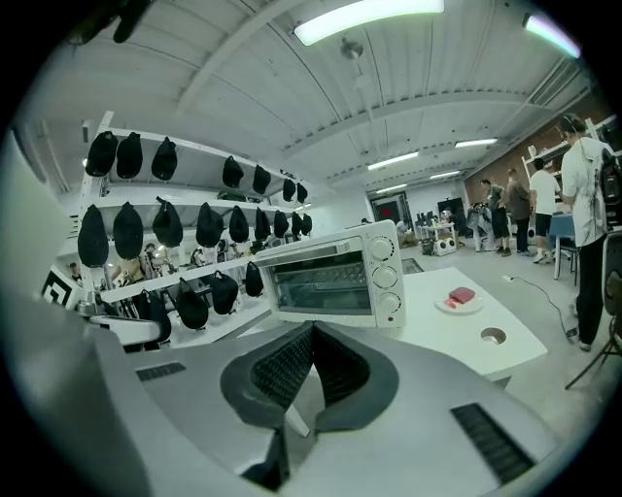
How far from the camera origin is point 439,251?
10.354ft

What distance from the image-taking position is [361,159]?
327.7cm

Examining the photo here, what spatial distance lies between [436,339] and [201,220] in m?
1.075

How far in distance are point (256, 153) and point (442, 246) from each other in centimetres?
483.4

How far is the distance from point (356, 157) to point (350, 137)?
34.43 inches

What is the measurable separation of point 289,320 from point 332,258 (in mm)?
272

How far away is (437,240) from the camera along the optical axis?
10.862 ft

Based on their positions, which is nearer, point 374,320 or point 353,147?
point 374,320

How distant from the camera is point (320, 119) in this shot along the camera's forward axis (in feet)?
6.039

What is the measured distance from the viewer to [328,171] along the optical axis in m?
3.691

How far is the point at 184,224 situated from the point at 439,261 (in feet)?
14.637

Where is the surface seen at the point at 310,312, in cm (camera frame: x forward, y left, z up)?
(42.7, 0.8, -19.2)

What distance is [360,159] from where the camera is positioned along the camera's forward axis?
3.291 metres

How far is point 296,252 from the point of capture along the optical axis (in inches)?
15.45

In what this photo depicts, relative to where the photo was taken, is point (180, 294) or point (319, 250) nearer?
point (319, 250)

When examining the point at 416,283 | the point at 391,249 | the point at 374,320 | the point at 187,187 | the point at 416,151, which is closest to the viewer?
the point at 391,249

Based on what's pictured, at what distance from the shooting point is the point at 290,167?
282.1 centimetres

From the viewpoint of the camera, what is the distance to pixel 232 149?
1.865 meters

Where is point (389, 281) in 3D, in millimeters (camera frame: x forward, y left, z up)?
(286, -161, -69)

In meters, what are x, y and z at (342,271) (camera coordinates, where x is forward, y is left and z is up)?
(0.366, -0.075, -0.056)

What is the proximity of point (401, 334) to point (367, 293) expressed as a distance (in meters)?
0.134

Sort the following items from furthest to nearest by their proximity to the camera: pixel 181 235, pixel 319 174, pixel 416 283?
1. pixel 319 174
2. pixel 181 235
3. pixel 416 283

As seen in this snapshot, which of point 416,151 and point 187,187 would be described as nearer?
point 187,187
